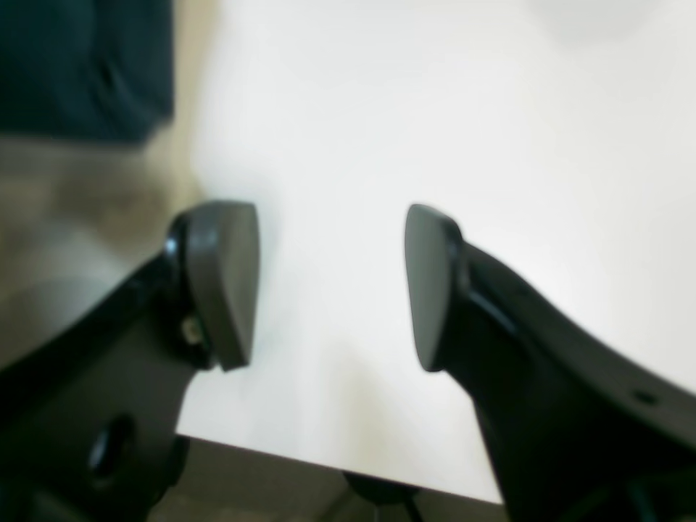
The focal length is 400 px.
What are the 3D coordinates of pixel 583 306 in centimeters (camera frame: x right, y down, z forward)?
(11.1, 2.2, 19.3)

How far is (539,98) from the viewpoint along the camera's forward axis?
0.190 metres

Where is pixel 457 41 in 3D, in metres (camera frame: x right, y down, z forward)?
(0.050, -0.101, 0.185)

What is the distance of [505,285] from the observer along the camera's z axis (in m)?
0.078

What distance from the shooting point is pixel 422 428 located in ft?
0.601

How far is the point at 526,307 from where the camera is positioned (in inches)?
2.89

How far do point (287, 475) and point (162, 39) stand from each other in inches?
7.76

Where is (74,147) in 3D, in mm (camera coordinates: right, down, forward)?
(-116, -48, 163)

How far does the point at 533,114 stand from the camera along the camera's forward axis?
0.190 meters

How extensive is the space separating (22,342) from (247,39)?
0.532ft

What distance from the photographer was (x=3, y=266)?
6.29 inches

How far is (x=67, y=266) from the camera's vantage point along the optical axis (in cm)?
16.4

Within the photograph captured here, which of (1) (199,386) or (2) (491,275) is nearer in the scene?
(2) (491,275)

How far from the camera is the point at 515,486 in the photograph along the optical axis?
0.239 feet

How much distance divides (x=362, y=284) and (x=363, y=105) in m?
0.081

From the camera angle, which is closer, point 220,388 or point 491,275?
point 491,275

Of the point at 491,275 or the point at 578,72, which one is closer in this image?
the point at 491,275

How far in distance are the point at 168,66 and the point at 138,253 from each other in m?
0.081

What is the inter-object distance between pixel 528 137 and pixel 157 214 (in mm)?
172

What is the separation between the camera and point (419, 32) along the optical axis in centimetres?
18.3

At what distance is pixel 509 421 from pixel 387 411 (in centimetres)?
11.5
